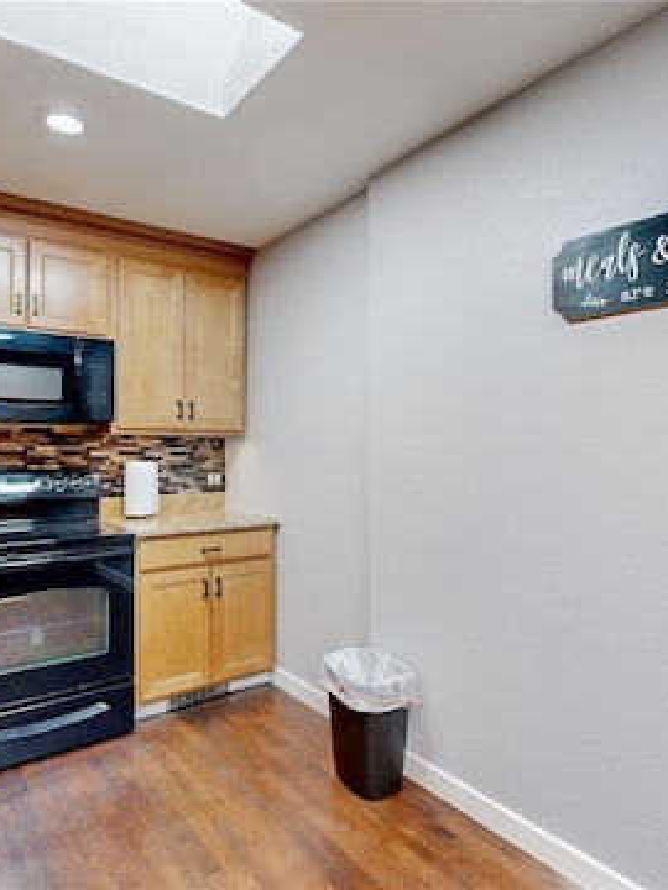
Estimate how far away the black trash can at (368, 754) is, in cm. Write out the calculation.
Endpoints: (329, 696), (399, 792)
True size ≈ 43.1 cm
Size in pixels = √((399 - 329)² + (792 - 696)²) = 119 px
Focal length ≈ 620 px
Distance from the camera = focal length × true size / size in pixels = 620 × 43.1 / 119 = 224.6 cm
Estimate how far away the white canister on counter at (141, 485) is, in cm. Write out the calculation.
Endpoints: (141, 459), (141, 519)
True size ≈ 31.1 cm
Size in pixels = 519 - 459 = 60 px
Distance from the camera = focal length × true size / size in pixels = 620 × 31.1 / 60 = 321.4 cm
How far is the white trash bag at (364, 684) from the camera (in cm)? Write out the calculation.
Endpoints: (322, 680), (416, 681)
True size ≈ 35.8 cm
Size in pixels = √((416 - 322)² + (681 - 680)²) = 94 px
Distance from the camera = focal length × true size / size in pixels = 620 × 35.8 / 94 = 236.1 cm
